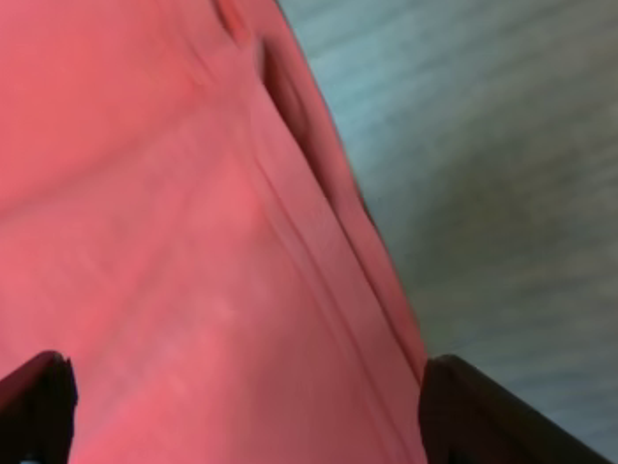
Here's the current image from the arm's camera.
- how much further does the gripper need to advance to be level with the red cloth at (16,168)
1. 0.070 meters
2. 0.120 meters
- 2. 0.120 meters
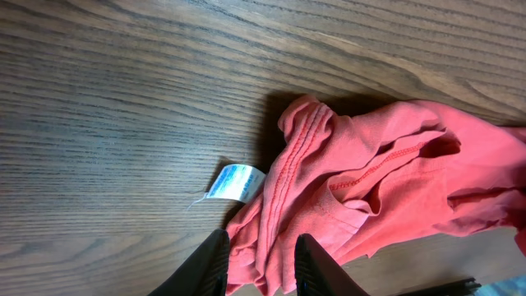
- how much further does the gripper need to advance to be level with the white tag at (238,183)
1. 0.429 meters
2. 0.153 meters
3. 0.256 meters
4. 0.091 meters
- 4. 0.091 meters
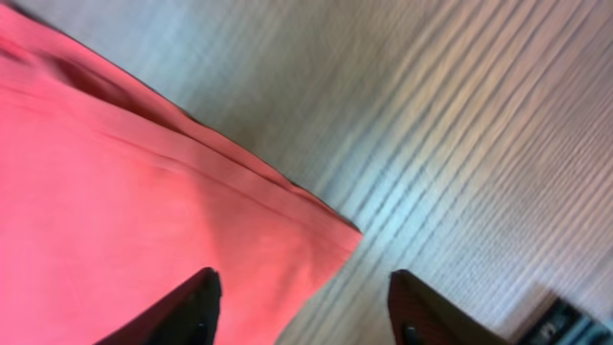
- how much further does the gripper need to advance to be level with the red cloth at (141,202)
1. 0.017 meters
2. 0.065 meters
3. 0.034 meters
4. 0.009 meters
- 2. 0.065 meters
